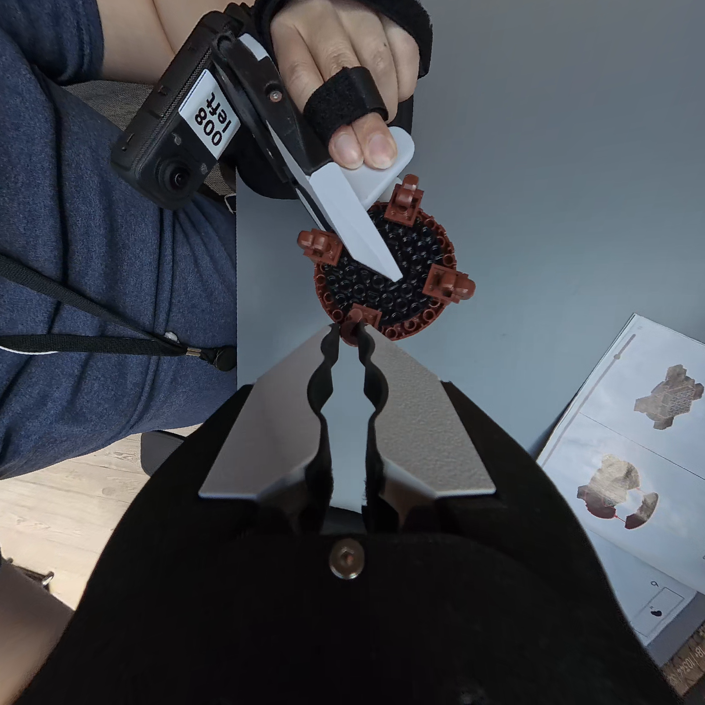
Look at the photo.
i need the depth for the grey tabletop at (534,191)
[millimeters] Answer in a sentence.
The distance from the camera to the grey tabletop at (534,191) is 263 millimeters.
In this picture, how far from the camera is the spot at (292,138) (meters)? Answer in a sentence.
Along the camera's viewing axis, the spot at (292,138) is 0.136 meters out.
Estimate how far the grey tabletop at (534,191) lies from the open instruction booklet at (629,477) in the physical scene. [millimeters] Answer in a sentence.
The open instruction booklet at (629,477) and the grey tabletop at (534,191) are 269 millimeters apart.
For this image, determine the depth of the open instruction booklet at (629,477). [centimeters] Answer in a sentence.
From where the picture was taken, the open instruction booklet at (629,477) is about 26.4 centimeters away.
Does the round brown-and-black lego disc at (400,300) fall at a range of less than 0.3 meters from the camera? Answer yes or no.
yes
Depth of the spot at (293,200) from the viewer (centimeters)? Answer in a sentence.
Measured from the camera, the spot at (293,200) is 31.9 centimeters away.
